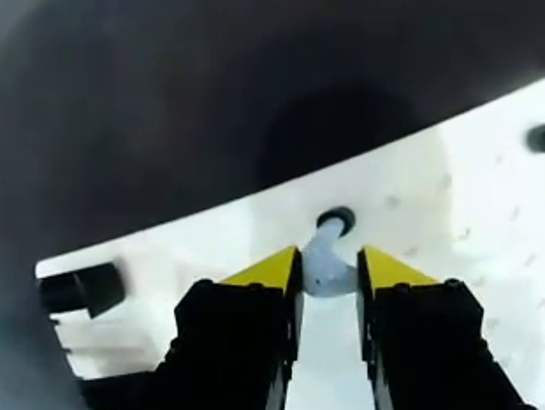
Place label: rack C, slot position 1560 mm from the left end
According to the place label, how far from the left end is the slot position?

1560 mm

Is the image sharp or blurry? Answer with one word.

Blurry

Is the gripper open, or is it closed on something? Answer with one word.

Closed

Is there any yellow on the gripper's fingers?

Yes, there is yellow on both fingers.

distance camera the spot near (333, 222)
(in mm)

123 mm.

